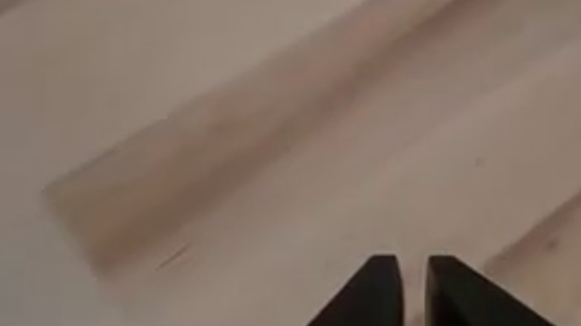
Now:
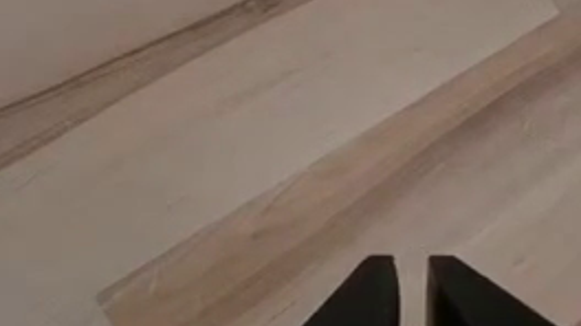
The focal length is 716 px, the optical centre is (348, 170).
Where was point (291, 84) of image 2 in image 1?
out of view
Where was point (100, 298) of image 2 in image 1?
[47, 190]
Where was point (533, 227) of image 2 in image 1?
[498, 127]
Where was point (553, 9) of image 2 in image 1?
out of view
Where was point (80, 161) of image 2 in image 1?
[20, 45]
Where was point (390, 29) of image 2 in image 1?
out of view
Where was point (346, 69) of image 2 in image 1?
out of view
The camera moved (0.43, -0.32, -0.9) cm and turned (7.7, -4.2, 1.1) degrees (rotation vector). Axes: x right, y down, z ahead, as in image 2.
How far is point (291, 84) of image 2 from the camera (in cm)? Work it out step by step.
Match in image 1: out of view, so can't triangulate
Estimated depth ≈ 22.0 cm
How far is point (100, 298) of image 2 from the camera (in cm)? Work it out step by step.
Match in image 1: (47, 190)
Lens distortion: small
With the camera's turn undone = (47, 190) rotated by (-7.7, 4.2, -1.1) degrees = (105, 291)
Parallax in y = 291 − 298 = -7 px, too small to triangulate
Estimated depth ≈ 20.4 cm
